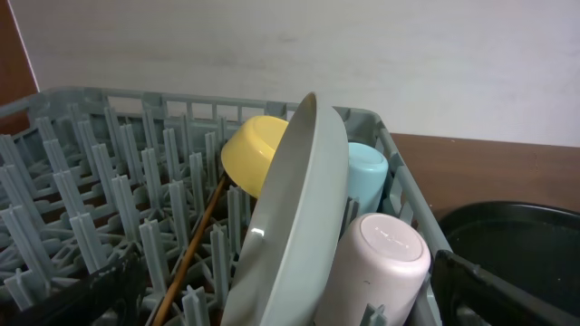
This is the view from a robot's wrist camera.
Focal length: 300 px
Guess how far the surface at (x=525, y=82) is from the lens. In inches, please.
It's about 22.1 inches away.
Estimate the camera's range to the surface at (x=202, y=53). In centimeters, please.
The depth is 56.4 centimeters.
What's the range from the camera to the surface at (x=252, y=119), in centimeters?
About 32.6 centimeters from the camera.
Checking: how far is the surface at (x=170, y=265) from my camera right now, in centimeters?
28.3 centimeters.
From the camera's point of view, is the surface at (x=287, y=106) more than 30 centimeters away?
Yes
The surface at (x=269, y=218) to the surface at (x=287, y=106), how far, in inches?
The distance is about 8.6 inches.
